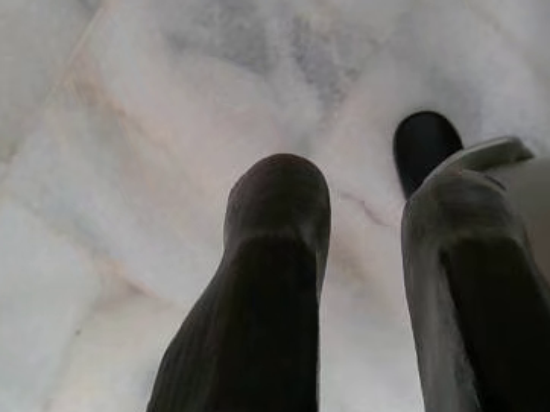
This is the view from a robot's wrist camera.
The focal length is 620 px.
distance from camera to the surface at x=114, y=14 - 631 millimetres
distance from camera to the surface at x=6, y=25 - 653 millimetres
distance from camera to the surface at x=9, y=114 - 670 millimetres
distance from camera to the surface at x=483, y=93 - 581 millimetres
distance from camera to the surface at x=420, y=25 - 580 millimetres
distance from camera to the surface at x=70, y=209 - 675 millimetres
